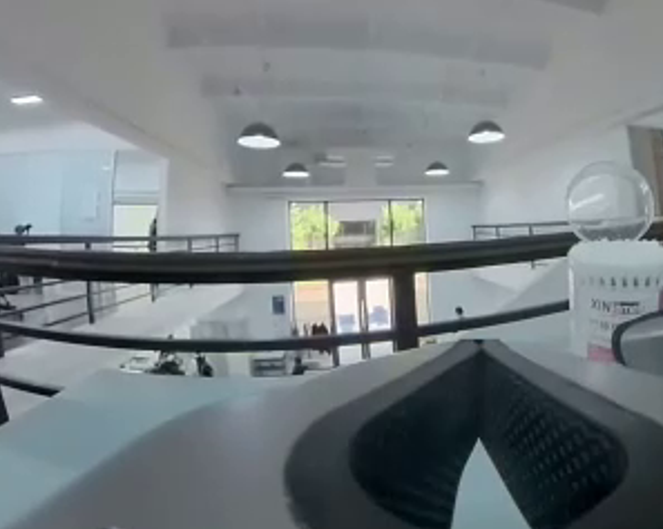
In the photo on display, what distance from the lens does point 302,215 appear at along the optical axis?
7140mm

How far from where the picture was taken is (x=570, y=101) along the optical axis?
3.632m

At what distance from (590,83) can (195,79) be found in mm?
6131

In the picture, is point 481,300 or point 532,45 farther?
point 481,300

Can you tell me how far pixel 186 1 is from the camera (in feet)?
11.654

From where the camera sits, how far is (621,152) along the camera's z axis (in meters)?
3.224

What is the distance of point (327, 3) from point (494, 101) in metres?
3.421

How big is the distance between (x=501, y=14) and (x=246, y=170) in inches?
221.72

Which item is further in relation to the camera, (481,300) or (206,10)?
(481,300)

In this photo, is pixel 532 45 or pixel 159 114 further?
pixel 159 114

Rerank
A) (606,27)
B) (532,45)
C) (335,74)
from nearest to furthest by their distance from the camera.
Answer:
(606,27), (532,45), (335,74)

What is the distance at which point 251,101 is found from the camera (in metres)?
5.560

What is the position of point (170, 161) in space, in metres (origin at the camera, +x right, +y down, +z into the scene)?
(-2.654, -1.490, 5.505)

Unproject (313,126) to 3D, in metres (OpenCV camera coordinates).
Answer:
(-0.440, -2.500, 6.127)

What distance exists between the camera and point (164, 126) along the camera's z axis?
16.374ft

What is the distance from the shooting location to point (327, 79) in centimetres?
493.2

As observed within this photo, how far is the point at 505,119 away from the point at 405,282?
19.523ft

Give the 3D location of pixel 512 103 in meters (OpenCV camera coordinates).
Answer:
(3.114, -2.856, 4.956)

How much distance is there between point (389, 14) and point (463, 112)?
2615mm

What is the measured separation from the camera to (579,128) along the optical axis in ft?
11.970

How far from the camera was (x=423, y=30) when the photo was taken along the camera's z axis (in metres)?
3.622

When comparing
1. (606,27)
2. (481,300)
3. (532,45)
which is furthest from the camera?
(481,300)

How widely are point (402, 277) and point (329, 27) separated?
4311 millimetres
